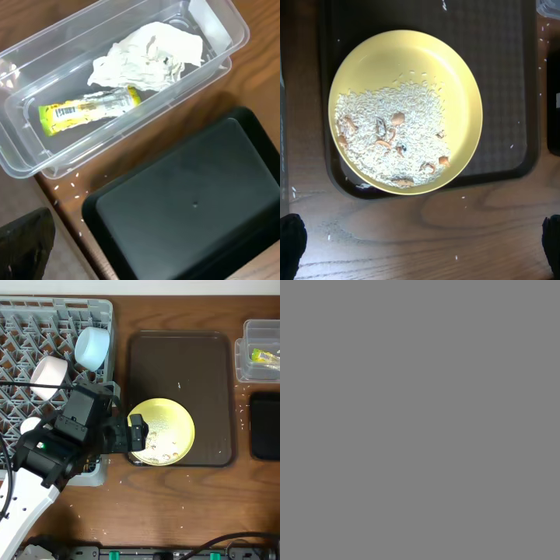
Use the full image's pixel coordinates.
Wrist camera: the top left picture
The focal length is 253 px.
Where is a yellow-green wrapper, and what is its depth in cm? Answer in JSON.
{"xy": [88, 111], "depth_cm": 34.6}
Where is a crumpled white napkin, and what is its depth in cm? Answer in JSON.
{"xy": [146, 58], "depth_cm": 36.9}
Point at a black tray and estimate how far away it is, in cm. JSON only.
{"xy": [193, 201], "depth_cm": 37.3}
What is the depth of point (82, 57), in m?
0.369
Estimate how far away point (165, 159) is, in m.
0.377
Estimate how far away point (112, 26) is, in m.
0.345
